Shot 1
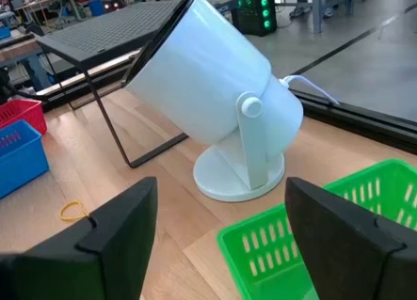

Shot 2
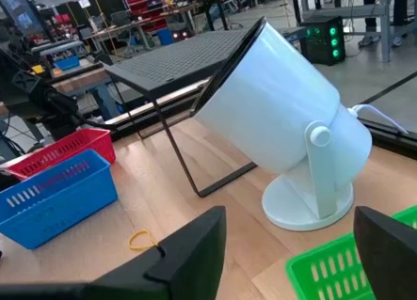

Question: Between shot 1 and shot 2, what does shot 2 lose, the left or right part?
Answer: Right

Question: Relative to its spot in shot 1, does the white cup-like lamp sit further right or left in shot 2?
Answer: Right

